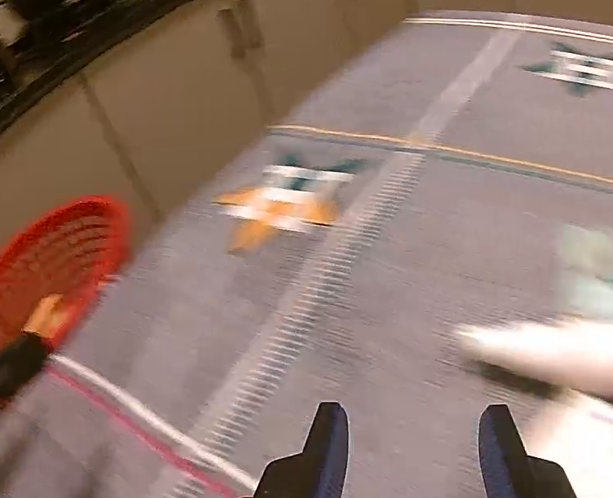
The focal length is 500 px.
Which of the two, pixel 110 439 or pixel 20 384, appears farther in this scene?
pixel 110 439

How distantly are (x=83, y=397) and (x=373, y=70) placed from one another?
363 millimetres

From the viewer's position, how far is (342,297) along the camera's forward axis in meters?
0.253

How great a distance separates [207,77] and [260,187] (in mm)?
802

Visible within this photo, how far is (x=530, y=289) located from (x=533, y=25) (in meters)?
0.363

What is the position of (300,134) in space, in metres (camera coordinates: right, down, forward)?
(-0.007, -0.090, 0.388)

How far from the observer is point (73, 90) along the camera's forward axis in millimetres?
819

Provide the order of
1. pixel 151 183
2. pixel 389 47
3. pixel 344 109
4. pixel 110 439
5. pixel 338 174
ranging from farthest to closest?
1. pixel 151 183
2. pixel 389 47
3. pixel 344 109
4. pixel 338 174
5. pixel 110 439

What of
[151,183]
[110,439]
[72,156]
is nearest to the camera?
[110,439]

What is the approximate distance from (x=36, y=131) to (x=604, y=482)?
922mm

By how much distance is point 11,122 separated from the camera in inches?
29.05

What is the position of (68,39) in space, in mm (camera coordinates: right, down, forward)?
(-515, -435, 900)

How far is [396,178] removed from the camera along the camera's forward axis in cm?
31.2

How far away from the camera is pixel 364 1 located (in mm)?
1378

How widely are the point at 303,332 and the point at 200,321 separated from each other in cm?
6.4

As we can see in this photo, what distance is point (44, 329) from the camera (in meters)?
0.423

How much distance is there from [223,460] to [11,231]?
772 millimetres

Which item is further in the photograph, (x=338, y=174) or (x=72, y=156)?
(x=72, y=156)

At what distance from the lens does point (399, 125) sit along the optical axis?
1.176 feet

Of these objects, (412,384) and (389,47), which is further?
(389,47)

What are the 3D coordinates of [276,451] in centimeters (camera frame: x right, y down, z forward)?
(-1.5, 8.6, 20.2)

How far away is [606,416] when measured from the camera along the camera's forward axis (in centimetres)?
15.2

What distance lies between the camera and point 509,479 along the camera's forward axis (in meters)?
0.080
